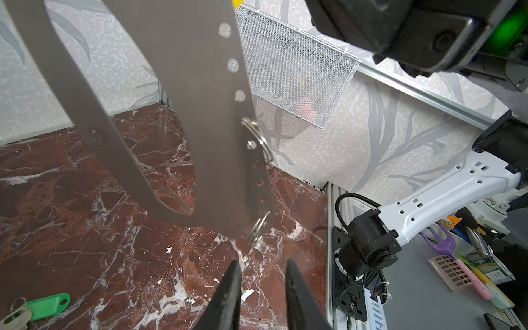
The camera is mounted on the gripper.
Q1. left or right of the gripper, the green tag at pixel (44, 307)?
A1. left

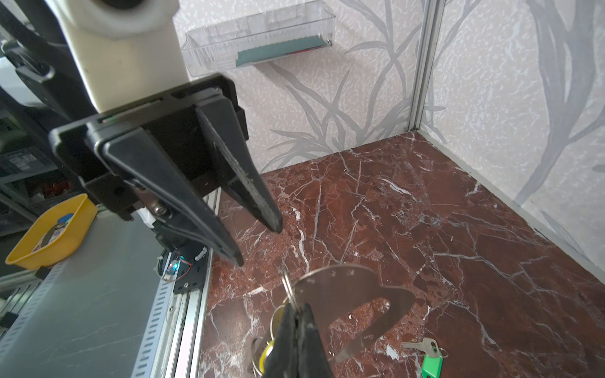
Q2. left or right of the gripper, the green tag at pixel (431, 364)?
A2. right

